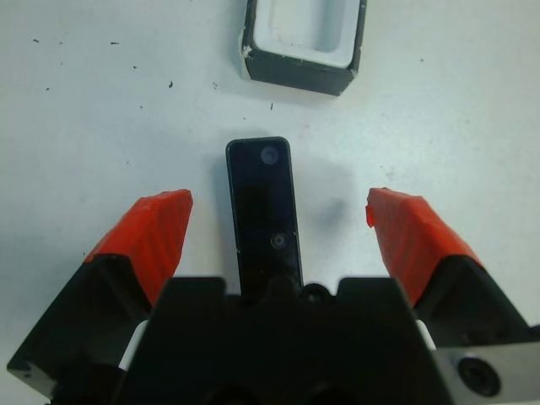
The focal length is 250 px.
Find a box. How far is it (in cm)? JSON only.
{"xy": [295, 71], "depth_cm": 10.5}
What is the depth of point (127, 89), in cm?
11.4
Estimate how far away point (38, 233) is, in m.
0.113
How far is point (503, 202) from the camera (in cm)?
13.1
